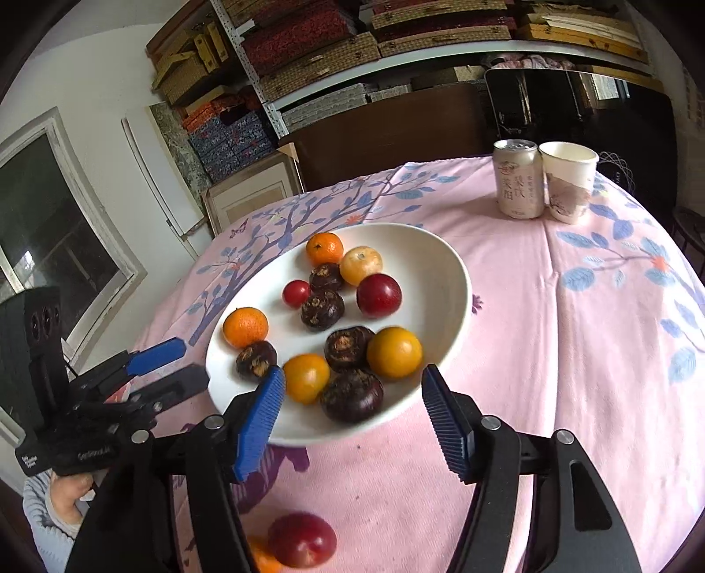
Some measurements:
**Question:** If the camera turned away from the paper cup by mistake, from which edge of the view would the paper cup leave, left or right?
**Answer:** Right.

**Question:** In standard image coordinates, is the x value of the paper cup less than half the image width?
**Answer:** No.

